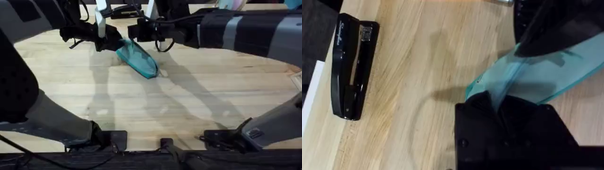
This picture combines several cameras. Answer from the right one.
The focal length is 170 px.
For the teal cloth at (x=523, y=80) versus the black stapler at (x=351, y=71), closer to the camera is the teal cloth.
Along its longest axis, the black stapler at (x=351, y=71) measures 16.6cm.
